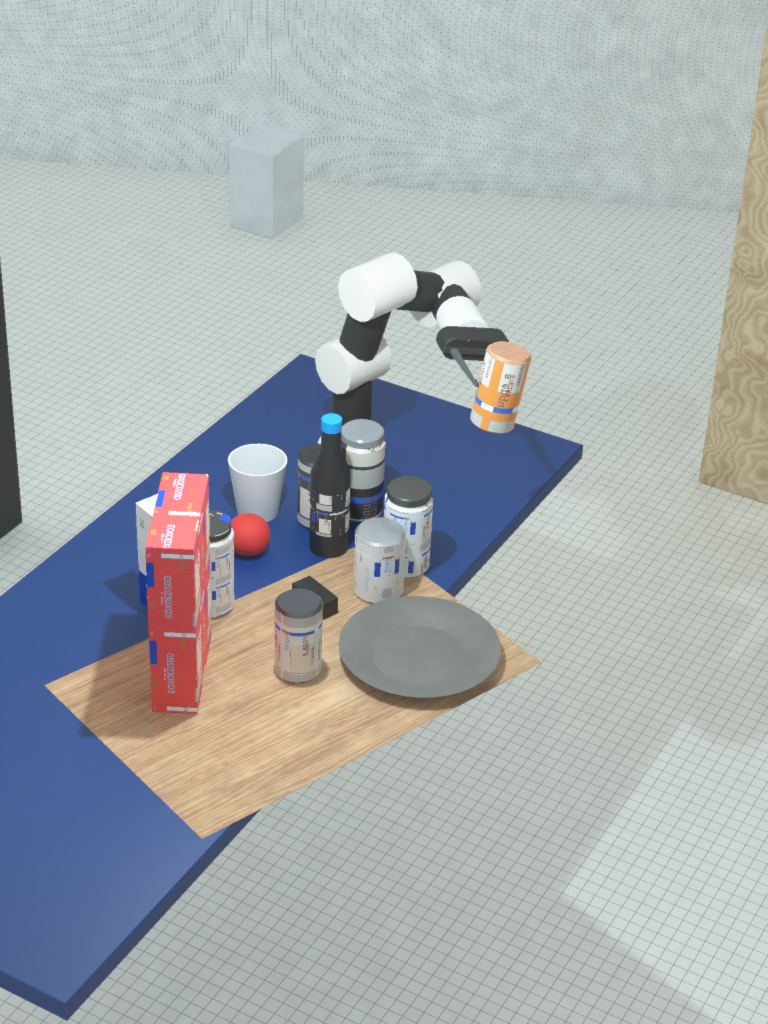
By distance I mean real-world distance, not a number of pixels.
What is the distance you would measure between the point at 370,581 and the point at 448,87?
3212 mm

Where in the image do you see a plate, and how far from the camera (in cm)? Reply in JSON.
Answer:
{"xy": [419, 646], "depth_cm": 285.2}

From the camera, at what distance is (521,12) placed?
18.614 feet

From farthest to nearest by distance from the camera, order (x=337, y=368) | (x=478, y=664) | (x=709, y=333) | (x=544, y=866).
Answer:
(x=709, y=333), (x=544, y=866), (x=337, y=368), (x=478, y=664)

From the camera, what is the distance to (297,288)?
547.3 cm

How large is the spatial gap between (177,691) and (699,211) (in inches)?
144.20

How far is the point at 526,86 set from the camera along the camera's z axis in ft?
19.02

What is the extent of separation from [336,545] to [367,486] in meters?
0.11

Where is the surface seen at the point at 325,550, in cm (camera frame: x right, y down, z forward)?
(-8.9, 5.8, 301.9)

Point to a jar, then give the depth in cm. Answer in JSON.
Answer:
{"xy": [413, 518], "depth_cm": 292.3}

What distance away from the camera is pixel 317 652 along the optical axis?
9.064 feet

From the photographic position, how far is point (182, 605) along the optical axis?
102.87 inches

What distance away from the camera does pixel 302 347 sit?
17.091 feet

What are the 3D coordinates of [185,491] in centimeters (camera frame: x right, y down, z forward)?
(-26.6, -2.7, 266.8)

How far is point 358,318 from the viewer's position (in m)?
3.02

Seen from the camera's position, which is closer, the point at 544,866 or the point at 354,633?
the point at 354,633

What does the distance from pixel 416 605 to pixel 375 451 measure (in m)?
0.27

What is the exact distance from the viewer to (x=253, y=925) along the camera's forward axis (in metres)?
3.53

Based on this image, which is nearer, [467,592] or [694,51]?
[467,592]
